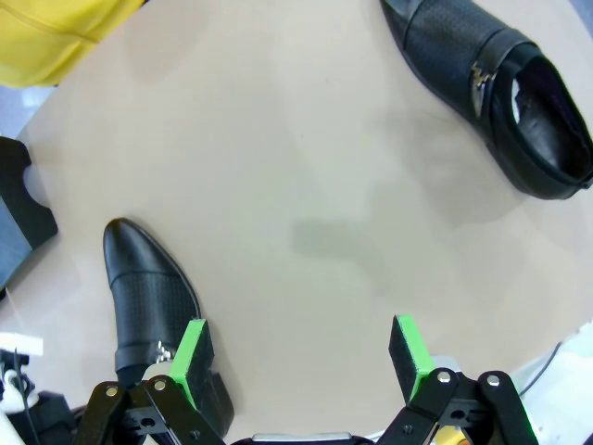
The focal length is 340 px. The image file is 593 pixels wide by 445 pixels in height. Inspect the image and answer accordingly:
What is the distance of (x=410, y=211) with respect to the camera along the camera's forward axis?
30.9 cm

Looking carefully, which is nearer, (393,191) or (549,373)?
(393,191)

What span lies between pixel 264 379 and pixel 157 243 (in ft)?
0.643

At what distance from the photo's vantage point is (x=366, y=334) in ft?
1.094

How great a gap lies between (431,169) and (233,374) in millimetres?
313

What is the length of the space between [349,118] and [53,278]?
1.508 ft

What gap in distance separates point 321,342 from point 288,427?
0.133 metres

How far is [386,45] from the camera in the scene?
0.947 ft

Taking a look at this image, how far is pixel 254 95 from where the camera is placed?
31.9cm

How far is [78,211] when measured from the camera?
37.8 cm

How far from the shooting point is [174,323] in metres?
0.312

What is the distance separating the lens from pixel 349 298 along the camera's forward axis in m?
0.331

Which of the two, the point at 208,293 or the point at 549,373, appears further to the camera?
the point at 549,373

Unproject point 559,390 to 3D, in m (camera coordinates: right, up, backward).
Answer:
(0.401, -0.246, -0.356)

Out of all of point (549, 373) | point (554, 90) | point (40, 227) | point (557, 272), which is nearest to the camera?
point (554, 90)

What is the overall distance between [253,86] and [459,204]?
0.234m

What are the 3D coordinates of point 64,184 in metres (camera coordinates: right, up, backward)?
(-0.314, 0.062, -0.377)

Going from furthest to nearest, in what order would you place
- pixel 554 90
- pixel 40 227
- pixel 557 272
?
pixel 40 227 > pixel 557 272 > pixel 554 90

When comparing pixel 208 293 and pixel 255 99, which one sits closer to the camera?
pixel 255 99

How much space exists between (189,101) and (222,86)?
4.1cm

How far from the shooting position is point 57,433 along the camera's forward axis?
0.630ft

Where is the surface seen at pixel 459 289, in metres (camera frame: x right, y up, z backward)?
(0.164, -0.061, -0.310)

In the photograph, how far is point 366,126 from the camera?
0.998 feet
